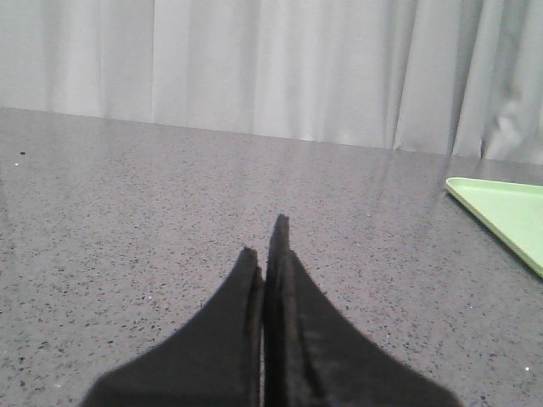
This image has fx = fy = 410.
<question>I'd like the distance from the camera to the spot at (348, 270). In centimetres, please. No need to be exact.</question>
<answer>33cm</answer>
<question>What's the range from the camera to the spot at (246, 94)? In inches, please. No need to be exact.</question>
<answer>29in</answer>
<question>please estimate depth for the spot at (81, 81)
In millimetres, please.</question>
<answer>725mm</answer>
